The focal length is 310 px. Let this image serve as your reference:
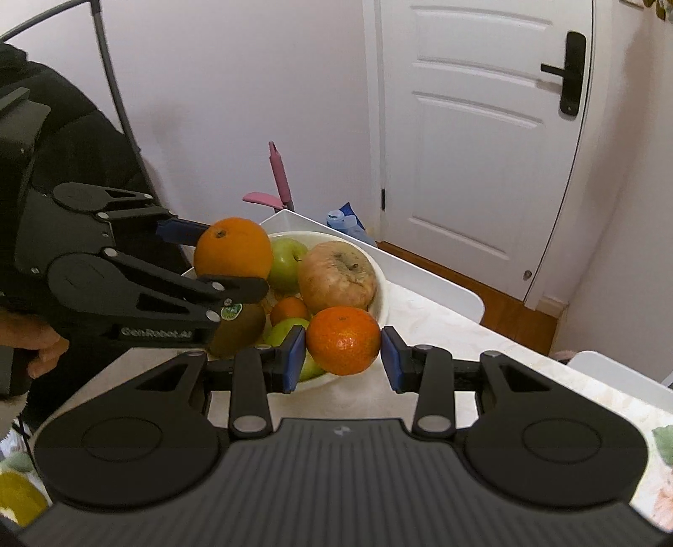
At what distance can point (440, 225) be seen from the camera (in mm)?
1318

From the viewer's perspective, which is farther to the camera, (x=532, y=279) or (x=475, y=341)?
(x=532, y=279)

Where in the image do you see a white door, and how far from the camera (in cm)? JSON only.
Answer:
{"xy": [484, 126], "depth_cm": 94.1}

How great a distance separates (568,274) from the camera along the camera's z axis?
3.290 feet

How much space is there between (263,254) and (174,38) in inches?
27.63

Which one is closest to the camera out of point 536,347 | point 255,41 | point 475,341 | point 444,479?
point 444,479

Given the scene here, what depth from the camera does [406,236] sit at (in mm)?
1484

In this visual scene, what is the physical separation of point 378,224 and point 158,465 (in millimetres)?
1534

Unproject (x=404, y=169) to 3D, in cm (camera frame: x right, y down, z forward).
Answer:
(27.0, -38.6, 127.5)

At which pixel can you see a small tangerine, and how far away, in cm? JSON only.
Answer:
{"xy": [343, 340], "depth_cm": 12.8}

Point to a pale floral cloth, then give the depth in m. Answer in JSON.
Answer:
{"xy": [442, 328], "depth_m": 0.290}

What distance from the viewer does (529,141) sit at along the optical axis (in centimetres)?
85.4

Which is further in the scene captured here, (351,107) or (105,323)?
(351,107)

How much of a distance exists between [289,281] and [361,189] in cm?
114.5

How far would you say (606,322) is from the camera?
55.2 centimetres

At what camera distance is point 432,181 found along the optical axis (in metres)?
1.217

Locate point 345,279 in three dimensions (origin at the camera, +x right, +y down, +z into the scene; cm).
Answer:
(0.4, 1.6, 26.1)

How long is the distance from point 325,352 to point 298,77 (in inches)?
38.21

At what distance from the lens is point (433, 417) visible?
0.060 meters

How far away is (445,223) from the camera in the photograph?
1294mm

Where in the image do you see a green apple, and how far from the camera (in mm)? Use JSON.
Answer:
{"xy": [288, 261], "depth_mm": 302}

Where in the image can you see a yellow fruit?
(17, 497)

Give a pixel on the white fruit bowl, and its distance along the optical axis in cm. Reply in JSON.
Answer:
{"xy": [381, 278], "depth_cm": 30.3}
